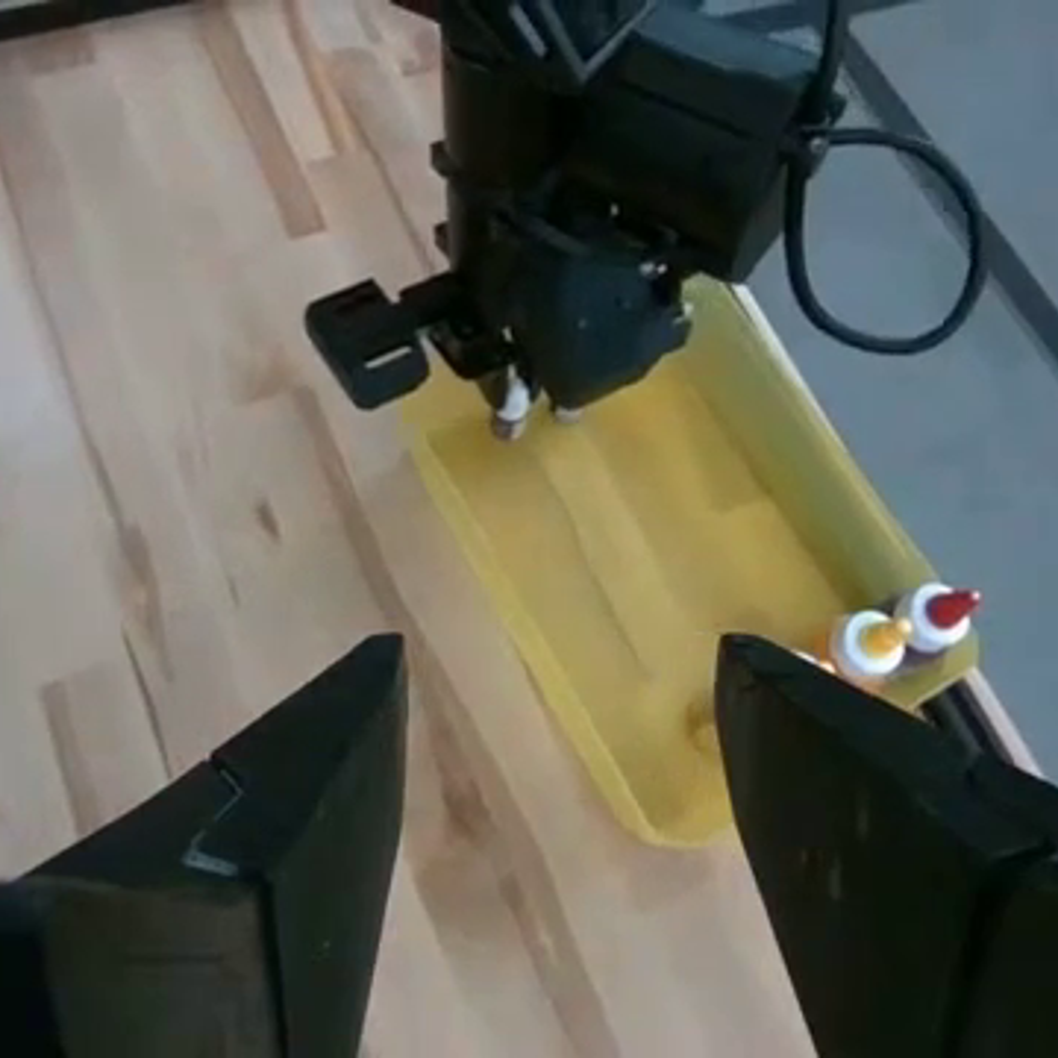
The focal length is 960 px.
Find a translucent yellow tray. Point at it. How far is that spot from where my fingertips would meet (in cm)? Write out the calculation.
Where the fingertips would meet: at (584, 684), depth: about 10.9 cm
Translucent yellow tray: at (677, 524), depth: about 52.1 cm
Ahead = object depth - fingertip depth = 52.1 - 10.9 = 41.2 cm
Right of the fingertips: about 9.0 cm
Down from the fingertips: about -1.7 cm
Distance = sqrt(ahead^2 + right^2 + down^2) = sqrt(41.2^2 + 9.0^2 + (-1.7)^2) = 42.2 cm
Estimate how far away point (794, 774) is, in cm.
9.2
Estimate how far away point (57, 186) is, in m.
0.56
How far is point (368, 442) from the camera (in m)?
0.52
